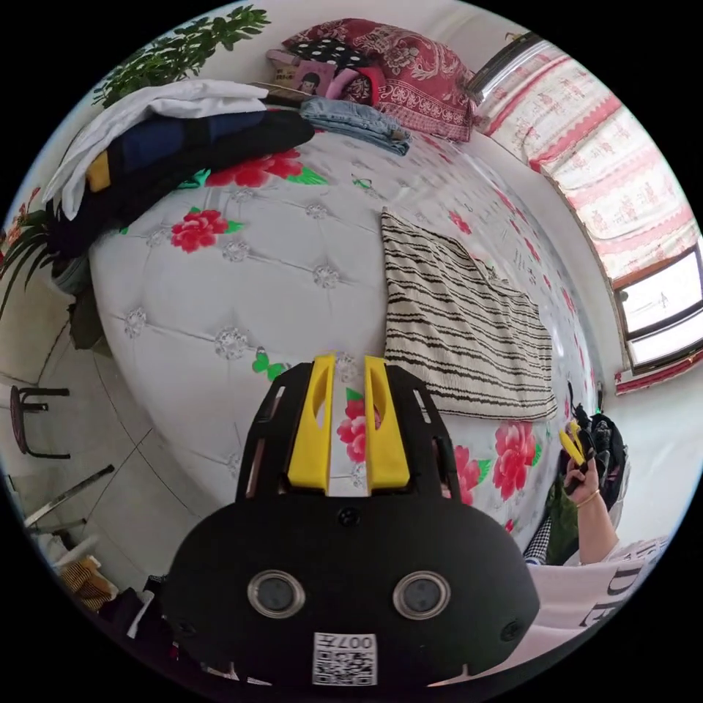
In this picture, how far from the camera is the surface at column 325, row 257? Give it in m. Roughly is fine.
0.24 m
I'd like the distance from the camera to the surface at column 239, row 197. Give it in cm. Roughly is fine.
21 cm
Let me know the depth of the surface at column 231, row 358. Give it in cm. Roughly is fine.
17 cm
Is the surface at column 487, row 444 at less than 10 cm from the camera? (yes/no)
no
